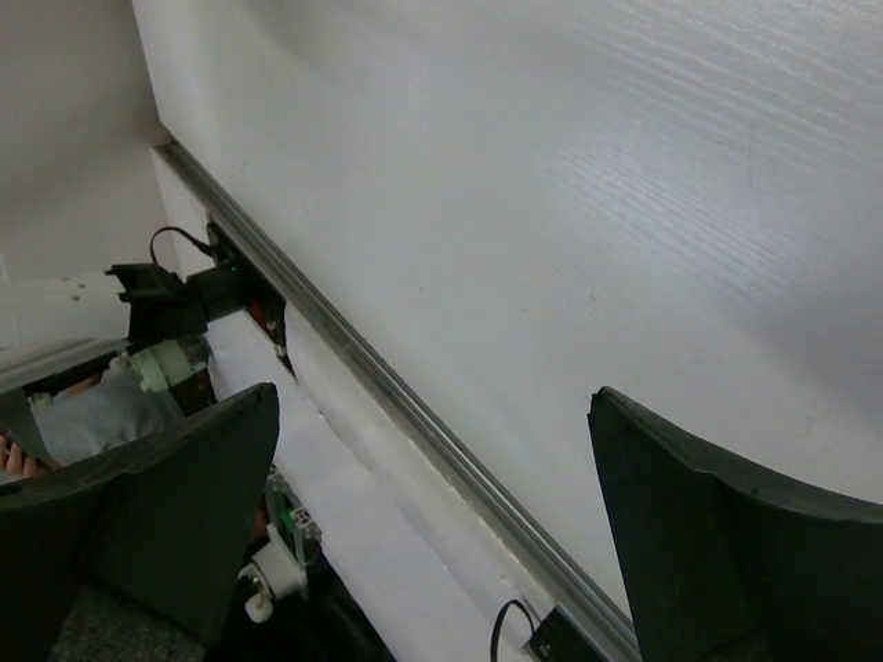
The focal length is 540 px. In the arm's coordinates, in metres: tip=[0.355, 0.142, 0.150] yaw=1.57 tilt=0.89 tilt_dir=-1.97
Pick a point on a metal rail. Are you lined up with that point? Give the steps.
Metal rail: at (584, 603)
Going straight down, the gripper lands at: (685, 257)
Error right in the image: about -0.013 m
Error up in the image: about -0.278 m
Image right, in the arm's axes = (cos(yaw), sin(yaw)) = (cos(1.57), sin(1.57)) = (0.001, 1.000)
Image up, in the arm's axes = (-sin(yaw), cos(yaw)) = (-1.000, 0.001)
Move = error right * image right + error up * image up = -0.013 * (0.001, 1.000) + (-0.278) * (-1.000, 0.001) = (0.278, -0.013) m
Target = tip + move = (0.355, 0.142) + (0.278, -0.013) = (0.633, 0.129) m
Distance to move = sqrt(0.278^2 + (-0.013)^2) = 0.278 m
Lined up (within 0.02 m)? 0.278 >= 0.02, so no
